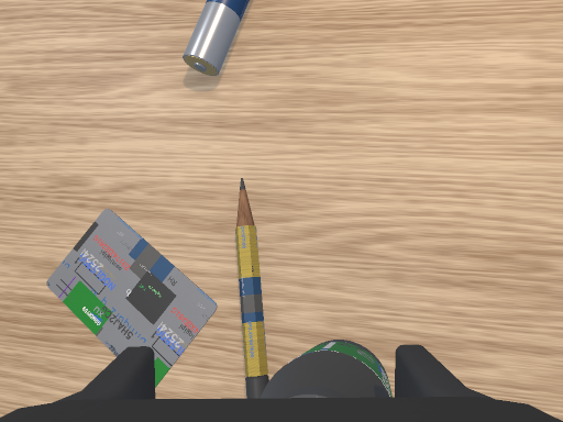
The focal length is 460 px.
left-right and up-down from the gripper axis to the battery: 1.3 in left and 5.0 in up
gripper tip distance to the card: 5.5 in
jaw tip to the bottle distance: 0.9 in
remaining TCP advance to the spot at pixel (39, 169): 6.0 in
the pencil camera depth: 8.5 in
